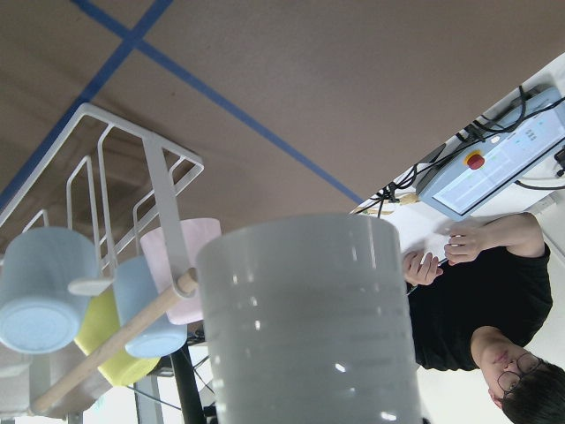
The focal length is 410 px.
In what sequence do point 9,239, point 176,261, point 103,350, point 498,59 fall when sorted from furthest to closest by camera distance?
point 498,59 → point 9,239 → point 103,350 → point 176,261

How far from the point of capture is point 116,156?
401 millimetres

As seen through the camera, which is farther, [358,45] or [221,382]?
[358,45]

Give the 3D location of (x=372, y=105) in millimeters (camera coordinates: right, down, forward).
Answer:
(101, -119, 464)

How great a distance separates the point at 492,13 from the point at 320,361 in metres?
0.457

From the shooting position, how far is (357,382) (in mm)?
88

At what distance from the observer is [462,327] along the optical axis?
126.4 cm

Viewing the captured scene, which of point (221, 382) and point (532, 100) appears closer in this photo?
point (221, 382)

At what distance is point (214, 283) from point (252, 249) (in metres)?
0.016

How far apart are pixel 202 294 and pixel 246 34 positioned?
295 mm

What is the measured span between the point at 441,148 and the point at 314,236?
708 millimetres

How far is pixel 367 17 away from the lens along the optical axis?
375 millimetres

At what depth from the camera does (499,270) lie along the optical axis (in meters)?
1.231

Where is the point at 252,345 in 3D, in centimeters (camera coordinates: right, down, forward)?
(-0.7, 3.0, 9.1)

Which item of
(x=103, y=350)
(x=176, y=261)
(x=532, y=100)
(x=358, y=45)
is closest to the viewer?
(x=176, y=261)

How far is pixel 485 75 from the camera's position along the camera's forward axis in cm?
48.6

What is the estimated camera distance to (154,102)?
1.210 ft

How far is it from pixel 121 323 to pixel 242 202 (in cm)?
20.3

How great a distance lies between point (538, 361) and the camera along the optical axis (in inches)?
43.57

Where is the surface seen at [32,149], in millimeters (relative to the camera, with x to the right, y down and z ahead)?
(-225, -55, 364)

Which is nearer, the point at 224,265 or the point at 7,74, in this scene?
the point at 224,265

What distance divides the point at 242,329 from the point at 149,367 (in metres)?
0.392

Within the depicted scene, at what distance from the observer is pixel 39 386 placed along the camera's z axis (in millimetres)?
390
